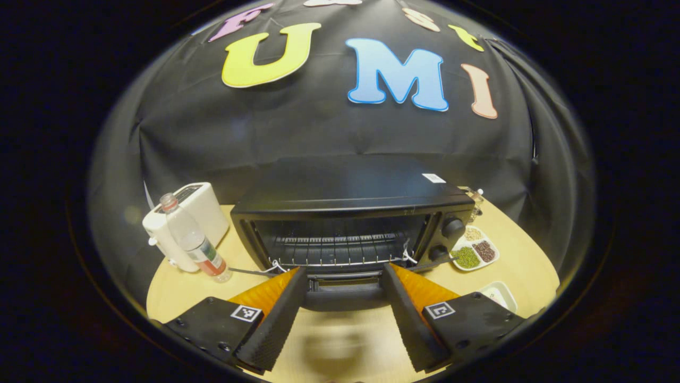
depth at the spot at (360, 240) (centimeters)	35.6
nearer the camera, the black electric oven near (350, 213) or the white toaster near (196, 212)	black electric oven
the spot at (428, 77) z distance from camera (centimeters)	38.9
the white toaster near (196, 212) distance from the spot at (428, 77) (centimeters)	82.0
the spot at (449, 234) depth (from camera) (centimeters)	21.2
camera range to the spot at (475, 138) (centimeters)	49.3
